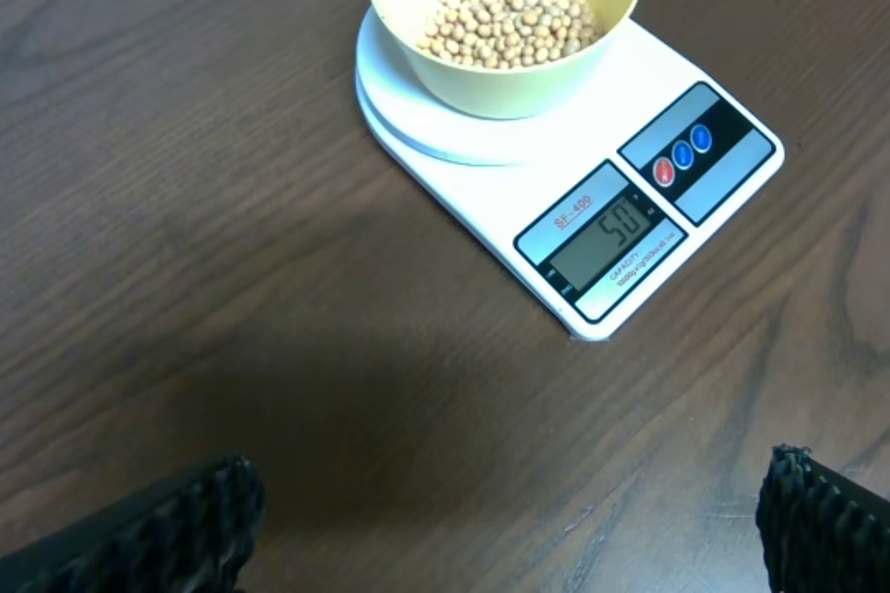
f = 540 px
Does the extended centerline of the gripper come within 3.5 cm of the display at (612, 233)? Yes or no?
no

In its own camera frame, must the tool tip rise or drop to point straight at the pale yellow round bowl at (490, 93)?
up

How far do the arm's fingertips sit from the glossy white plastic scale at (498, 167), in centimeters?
roughly 19.2 cm

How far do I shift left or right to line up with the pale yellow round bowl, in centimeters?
left by 1.0 cm

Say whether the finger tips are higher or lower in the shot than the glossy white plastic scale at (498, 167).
lower

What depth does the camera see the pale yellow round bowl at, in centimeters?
roughly 22.4 cm

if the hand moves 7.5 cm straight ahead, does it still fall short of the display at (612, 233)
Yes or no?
yes

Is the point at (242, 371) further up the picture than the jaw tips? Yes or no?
yes

